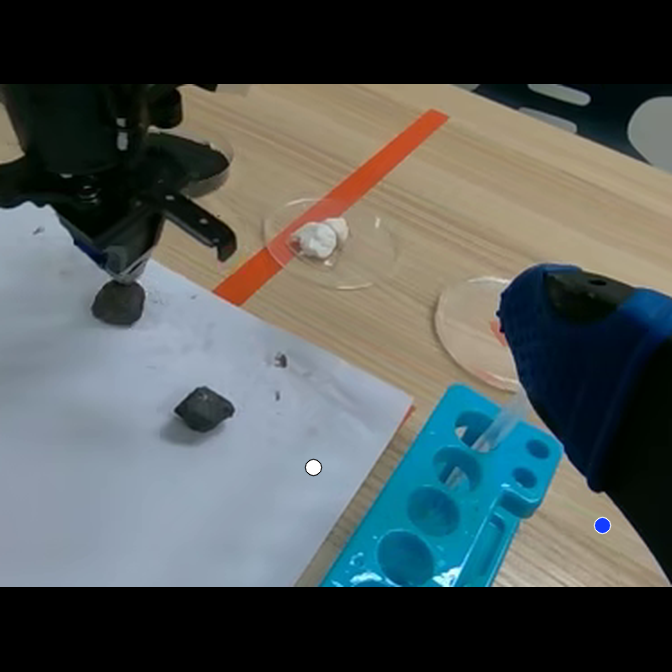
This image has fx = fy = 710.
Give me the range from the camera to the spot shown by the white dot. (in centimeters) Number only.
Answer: 34.9
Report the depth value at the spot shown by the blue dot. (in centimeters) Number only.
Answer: 36.3
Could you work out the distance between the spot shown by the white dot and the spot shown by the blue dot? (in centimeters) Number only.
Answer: 14.5
